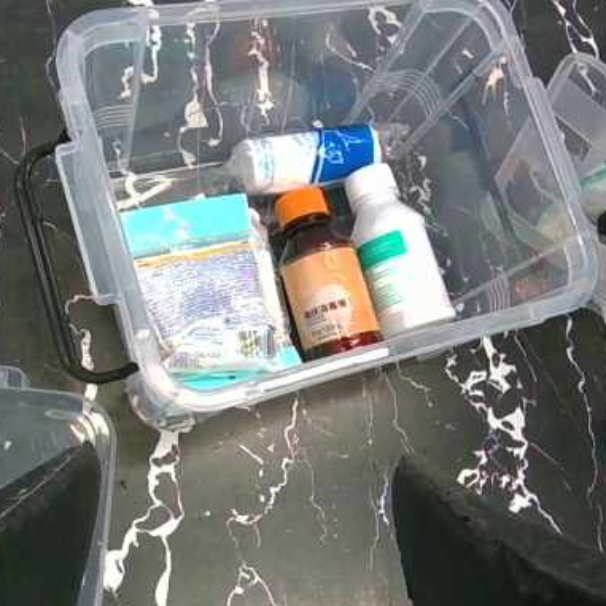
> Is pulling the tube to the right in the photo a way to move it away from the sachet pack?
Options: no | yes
yes
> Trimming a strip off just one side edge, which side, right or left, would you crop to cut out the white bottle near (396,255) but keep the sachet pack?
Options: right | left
right
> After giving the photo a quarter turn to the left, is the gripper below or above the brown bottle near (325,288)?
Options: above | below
below
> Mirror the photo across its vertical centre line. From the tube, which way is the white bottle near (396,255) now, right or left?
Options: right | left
left
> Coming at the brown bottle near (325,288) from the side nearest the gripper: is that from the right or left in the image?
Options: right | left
left
